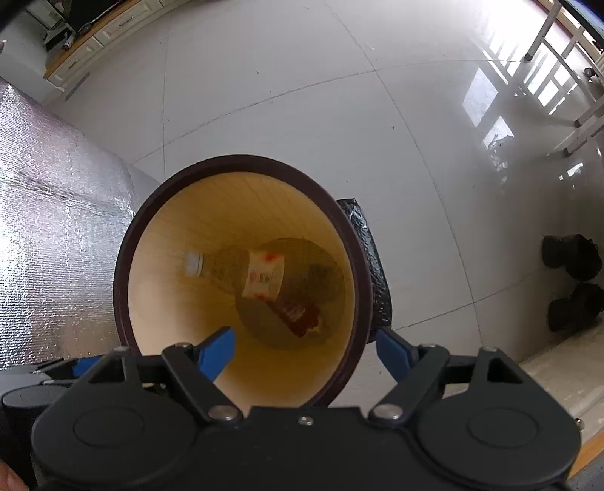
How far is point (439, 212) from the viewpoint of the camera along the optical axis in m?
0.693

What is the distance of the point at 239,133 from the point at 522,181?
2.969 feet

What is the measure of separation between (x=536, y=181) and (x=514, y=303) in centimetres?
40.1

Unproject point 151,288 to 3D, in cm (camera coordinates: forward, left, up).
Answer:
(27.7, 17.5, -2.8)

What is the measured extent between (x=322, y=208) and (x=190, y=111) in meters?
0.934

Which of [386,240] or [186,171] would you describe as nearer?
[186,171]

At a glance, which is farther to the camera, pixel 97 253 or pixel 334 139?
pixel 334 139

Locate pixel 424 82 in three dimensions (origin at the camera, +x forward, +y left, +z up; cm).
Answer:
(73.9, -38.3, 60.1)

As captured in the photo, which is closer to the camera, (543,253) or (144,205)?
(144,205)

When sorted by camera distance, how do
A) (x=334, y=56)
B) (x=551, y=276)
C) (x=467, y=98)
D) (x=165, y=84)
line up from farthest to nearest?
(x=165, y=84), (x=334, y=56), (x=467, y=98), (x=551, y=276)

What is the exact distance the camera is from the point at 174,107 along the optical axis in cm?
87.9

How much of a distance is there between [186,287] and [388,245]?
523 millimetres

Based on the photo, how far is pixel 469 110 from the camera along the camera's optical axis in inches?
27.84

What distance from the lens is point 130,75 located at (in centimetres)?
97.5

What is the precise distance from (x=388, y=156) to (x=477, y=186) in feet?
0.899

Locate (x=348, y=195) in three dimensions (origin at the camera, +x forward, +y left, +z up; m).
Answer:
(0.736, -0.106, 0.181)

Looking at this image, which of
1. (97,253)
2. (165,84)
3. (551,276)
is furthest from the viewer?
(165,84)

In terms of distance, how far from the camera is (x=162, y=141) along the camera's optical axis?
0.865m

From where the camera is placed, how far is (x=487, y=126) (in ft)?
2.272

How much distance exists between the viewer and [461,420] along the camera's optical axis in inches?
1.94

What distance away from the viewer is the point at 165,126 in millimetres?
874

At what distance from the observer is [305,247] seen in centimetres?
46.3

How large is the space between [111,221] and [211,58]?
93.7 centimetres
